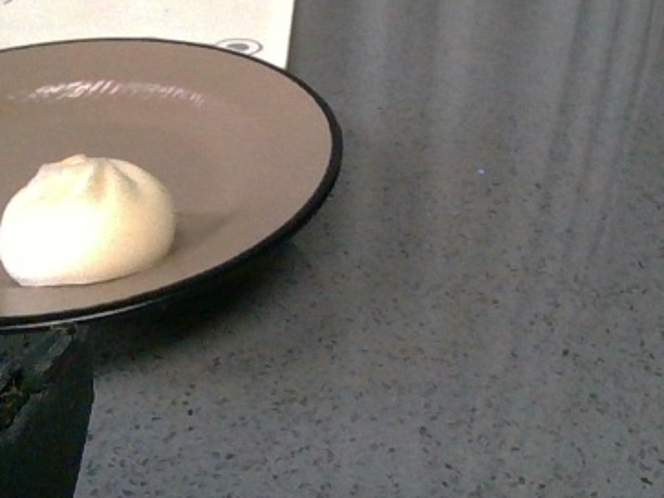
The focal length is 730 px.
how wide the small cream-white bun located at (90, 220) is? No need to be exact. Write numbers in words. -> Six centimetres.
